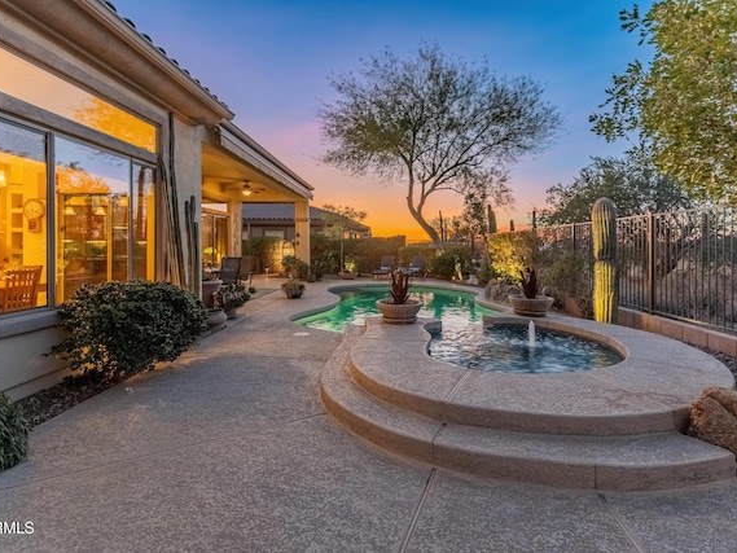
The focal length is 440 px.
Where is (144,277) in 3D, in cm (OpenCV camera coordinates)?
(-362, 2, 695)

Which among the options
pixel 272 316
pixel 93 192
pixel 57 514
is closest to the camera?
pixel 57 514

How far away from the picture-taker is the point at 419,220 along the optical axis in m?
22.8

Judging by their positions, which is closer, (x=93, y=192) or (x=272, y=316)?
(x=93, y=192)

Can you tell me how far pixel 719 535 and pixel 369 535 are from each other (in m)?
1.90

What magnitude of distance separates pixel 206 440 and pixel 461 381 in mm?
2353

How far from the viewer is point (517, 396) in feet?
12.5

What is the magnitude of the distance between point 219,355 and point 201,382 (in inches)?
50.9

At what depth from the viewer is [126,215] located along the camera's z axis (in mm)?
6537

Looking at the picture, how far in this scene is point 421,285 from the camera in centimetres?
1733

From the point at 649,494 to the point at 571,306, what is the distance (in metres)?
8.01

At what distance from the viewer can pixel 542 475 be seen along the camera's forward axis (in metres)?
2.96

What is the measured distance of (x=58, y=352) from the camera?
480cm

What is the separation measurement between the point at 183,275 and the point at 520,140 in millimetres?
18432

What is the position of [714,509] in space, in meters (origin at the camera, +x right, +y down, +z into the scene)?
(2.08, 1.40, 2.69)

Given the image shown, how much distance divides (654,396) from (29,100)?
6.66 meters

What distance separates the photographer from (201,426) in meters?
3.81

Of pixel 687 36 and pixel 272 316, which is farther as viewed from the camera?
pixel 272 316

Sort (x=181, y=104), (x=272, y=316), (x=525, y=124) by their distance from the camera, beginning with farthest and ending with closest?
(x=525, y=124), (x=272, y=316), (x=181, y=104)

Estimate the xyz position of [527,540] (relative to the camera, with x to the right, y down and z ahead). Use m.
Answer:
(0.85, 1.41, 2.36)

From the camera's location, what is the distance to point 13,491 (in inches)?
108

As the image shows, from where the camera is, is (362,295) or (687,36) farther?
(362,295)

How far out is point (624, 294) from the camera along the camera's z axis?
9.19 metres
